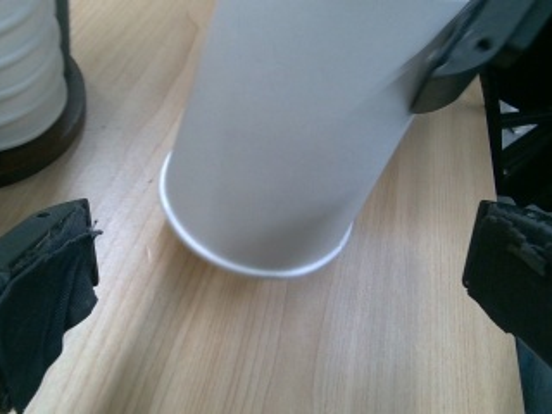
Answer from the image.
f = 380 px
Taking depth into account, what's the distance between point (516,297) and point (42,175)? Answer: 0.185 m.
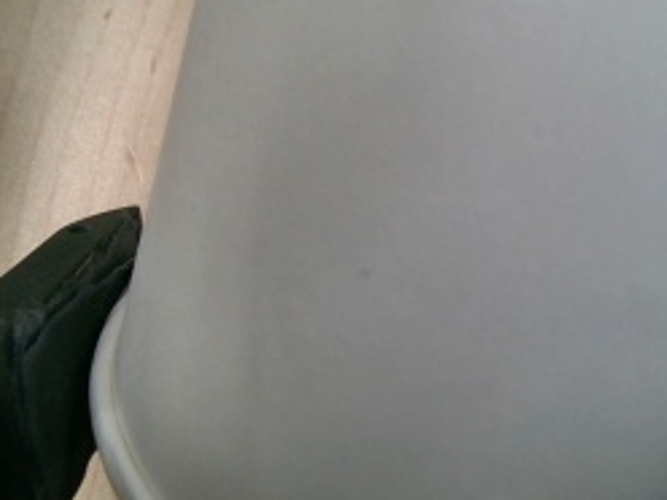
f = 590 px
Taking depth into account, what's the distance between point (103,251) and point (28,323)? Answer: 0.017 m.
